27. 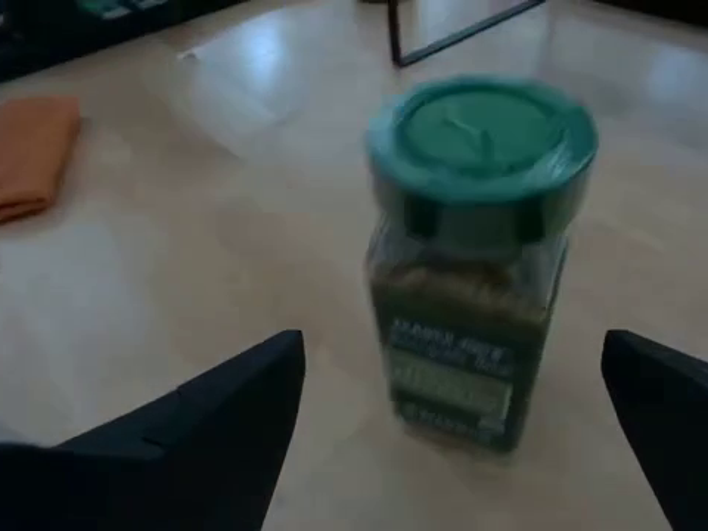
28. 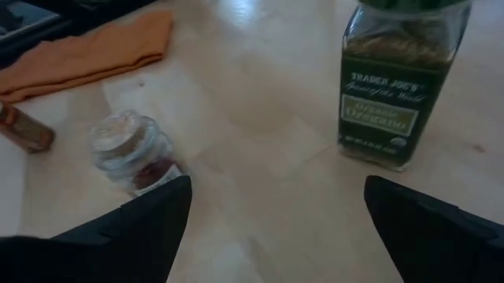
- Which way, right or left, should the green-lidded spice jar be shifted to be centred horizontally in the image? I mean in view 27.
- left
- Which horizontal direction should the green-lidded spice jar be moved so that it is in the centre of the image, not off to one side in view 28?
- left
